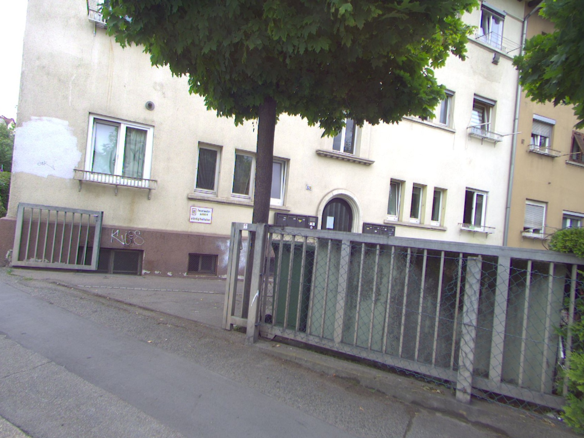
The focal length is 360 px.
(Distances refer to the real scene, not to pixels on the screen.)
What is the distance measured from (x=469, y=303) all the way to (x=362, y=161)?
23.8ft

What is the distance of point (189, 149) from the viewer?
785 centimetres

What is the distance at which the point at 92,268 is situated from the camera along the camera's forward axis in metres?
6.80

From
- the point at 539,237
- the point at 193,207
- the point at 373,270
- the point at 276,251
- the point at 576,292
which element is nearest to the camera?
the point at 576,292

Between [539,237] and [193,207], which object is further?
[539,237]

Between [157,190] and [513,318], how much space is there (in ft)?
22.0

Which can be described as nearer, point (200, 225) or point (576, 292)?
point (576, 292)

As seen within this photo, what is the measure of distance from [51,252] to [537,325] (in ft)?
24.4

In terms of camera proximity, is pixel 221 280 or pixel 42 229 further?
pixel 221 280

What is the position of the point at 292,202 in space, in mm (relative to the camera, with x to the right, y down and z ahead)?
(18, -407, 8985)

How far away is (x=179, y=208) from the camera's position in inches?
305

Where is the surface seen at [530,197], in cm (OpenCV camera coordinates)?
(851, -74, 1309)

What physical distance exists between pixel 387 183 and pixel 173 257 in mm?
6121

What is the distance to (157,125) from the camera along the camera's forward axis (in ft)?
24.8

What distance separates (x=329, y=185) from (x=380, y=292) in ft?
20.5

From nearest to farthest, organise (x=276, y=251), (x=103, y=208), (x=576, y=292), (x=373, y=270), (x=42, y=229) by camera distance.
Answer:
1. (x=576, y=292)
2. (x=373, y=270)
3. (x=276, y=251)
4. (x=42, y=229)
5. (x=103, y=208)

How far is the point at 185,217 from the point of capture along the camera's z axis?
782 centimetres

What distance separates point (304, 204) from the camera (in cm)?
912

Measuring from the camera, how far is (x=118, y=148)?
23.9 feet

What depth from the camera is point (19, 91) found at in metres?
6.48

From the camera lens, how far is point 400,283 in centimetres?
333

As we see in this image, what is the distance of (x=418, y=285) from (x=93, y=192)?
21.0ft

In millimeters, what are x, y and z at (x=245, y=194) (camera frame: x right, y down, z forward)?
(-1163, -588, 8884)
